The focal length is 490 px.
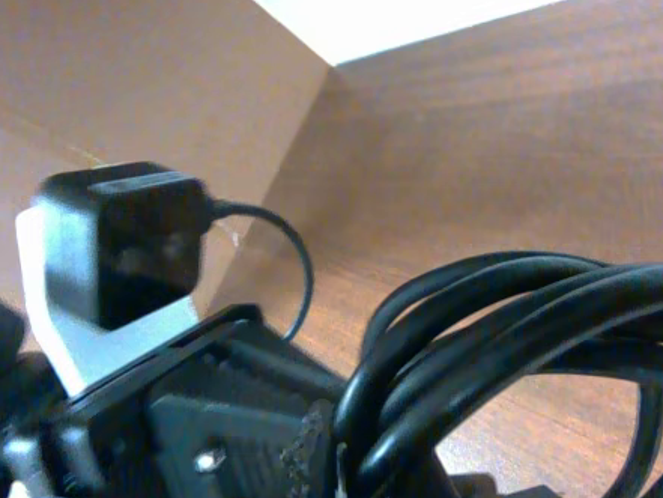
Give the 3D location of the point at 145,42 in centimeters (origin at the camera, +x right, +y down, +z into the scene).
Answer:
(-31.0, -34.6, 84.2)

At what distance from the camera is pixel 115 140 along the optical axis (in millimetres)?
845

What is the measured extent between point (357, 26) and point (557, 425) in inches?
29.18

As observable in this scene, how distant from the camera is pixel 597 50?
0.512 m

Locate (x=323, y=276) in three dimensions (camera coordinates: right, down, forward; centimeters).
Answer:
(-0.9, 4.0, 72.5)

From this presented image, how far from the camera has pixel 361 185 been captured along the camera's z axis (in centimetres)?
75.4

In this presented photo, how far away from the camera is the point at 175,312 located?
0.184 metres

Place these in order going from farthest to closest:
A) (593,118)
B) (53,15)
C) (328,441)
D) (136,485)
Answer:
(53,15)
(593,118)
(136,485)
(328,441)

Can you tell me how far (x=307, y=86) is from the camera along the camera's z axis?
3.332ft

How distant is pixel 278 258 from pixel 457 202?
0.373 meters

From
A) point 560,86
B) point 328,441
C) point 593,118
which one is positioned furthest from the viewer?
point 560,86

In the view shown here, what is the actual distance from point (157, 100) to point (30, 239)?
2.610 ft

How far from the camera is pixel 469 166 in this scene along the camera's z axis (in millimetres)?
588

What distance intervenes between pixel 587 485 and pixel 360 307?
339mm

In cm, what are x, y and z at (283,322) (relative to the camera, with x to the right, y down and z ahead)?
(-7.1, 11.2, 75.0)

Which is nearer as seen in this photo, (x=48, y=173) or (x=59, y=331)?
(x=59, y=331)

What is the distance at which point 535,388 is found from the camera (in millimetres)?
406

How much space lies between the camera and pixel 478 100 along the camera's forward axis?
630mm

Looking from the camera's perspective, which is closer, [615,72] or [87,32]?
[615,72]

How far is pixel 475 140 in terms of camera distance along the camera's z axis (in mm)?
602

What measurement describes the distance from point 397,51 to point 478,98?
0.926 ft

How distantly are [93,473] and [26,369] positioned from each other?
8.5 centimetres

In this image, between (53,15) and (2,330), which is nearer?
(2,330)
